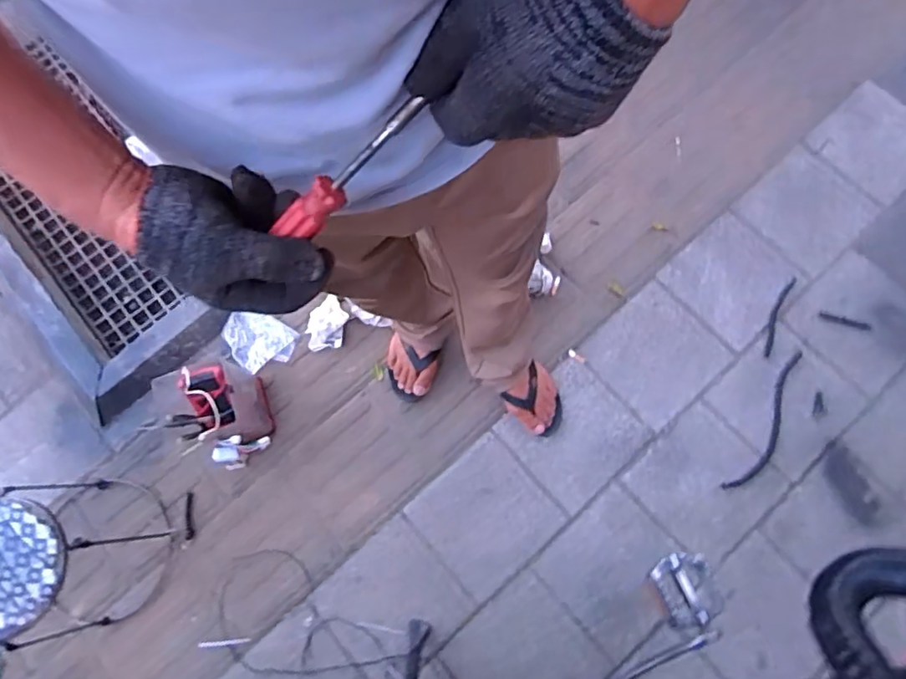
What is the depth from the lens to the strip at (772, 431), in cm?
118.5
